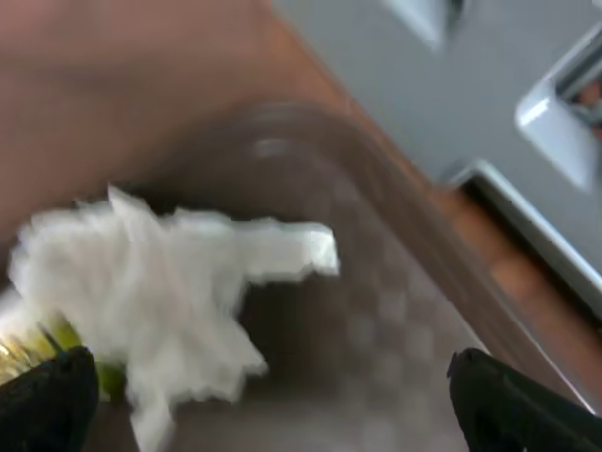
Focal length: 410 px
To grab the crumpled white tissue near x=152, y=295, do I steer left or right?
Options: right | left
left
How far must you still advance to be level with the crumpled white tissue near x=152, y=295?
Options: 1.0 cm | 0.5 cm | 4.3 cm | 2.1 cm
4.3 cm
